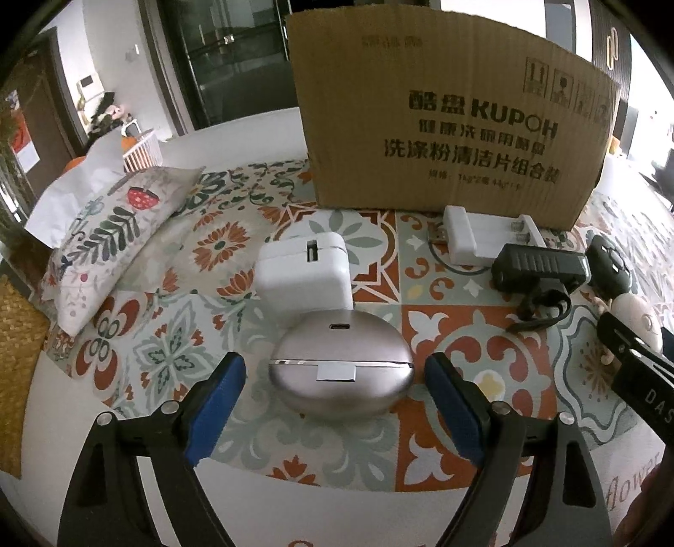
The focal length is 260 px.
what depth is the spot at pixel 207,99 at
(A) 2370 mm
(B) 1158 mm
(C) 565 mm
(B) 1158 mm
The spot at pixel 387,373 is less than 40 mm from camera, true?
(A) No
(B) Yes
(A) No
Check: the spot at pixel 122,344 nearer than 300 mm to camera?
(A) No
(B) Yes
(B) Yes
Please compute the straight-line distance between the spot at pixel 207,99 and the spot at pixel 323,253.
(A) 858 mm
(B) 602 mm
(C) 1224 mm
(D) 1744 mm
(D) 1744 mm
Can you tell me which is farther away, the spot at pixel 162,352 or the spot at pixel 323,253?
(A) the spot at pixel 323,253
(B) the spot at pixel 162,352
(B) the spot at pixel 162,352
If you stretched a string from the spot at pixel 335,415 straight to the spot at pixel 162,352, how long would it be?
(A) 67 mm
(B) 122 mm
(C) 37 mm
(B) 122 mm
In this picture, how far from the camera is the spot at pixel 448,299?
(A) 452 mm
(B) 252 mm
(C) 141 mm
(C) 141 mm
